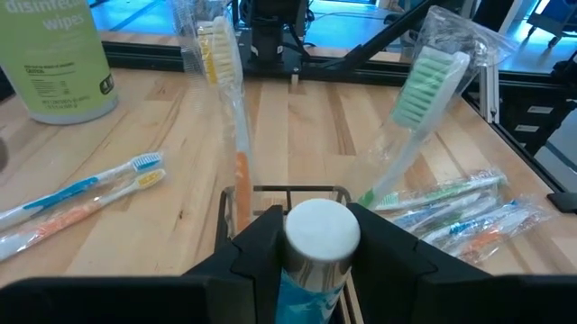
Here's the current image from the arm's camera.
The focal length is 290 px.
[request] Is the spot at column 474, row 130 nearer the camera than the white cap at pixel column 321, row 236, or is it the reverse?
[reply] white cap at pixel column 321, row 236
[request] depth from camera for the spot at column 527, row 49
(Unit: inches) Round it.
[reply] 129
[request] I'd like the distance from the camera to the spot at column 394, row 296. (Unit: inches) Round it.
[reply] 3
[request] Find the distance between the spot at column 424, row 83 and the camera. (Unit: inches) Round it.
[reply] 4
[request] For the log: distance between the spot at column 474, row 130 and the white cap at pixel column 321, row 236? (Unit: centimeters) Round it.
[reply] 46
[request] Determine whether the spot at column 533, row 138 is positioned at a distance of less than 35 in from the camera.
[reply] yes
